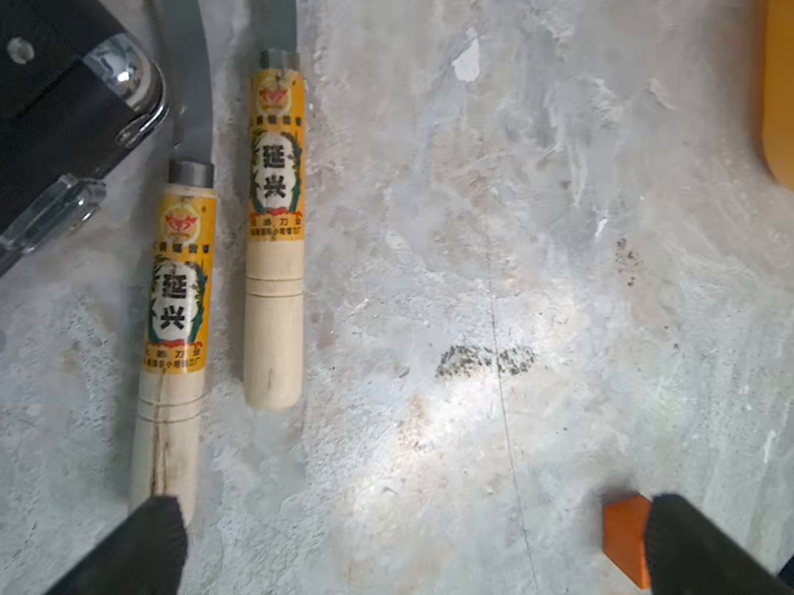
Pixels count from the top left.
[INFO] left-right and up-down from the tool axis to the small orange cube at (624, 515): 4.8 in to the right, 7.0 in down
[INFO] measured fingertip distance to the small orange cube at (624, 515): 9.8 in
